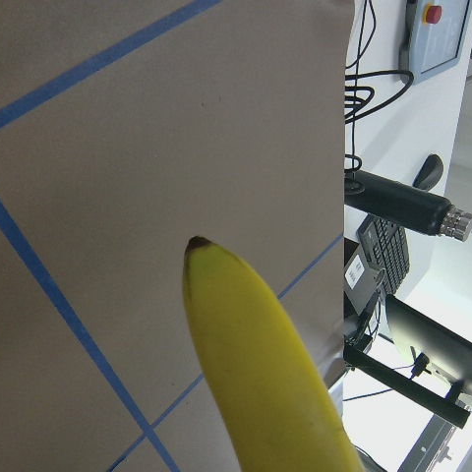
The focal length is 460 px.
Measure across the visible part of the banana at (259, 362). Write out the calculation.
Actual size ≈ 3.5 cm
Edge pixels: (209, 386), (302, 342)
Size in the image = √((302 - 209)² + (386 - 342)²) = 103 px
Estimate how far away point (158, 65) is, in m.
0.340
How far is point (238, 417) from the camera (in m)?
0.144
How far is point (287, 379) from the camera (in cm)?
14.5
